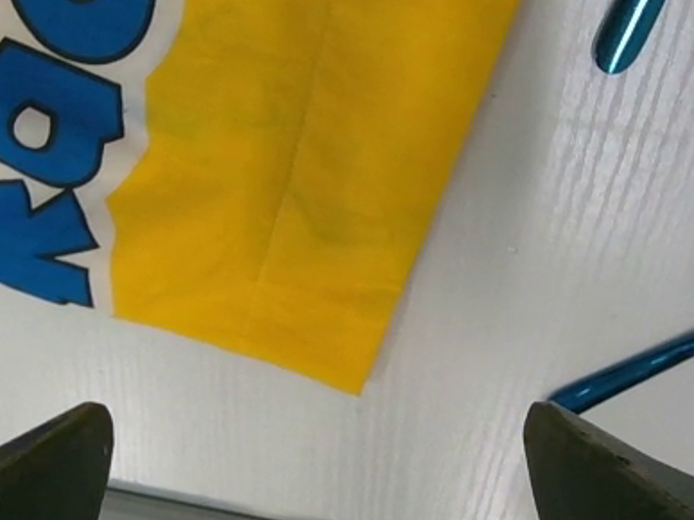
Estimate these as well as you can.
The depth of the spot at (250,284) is 22.6 cm.
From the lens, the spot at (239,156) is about 20.7 cm away.
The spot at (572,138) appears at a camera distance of 19.4 cm.
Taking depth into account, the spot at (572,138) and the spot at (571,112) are 0.7 cm apart.
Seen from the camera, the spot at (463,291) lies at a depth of 21.9 cm.
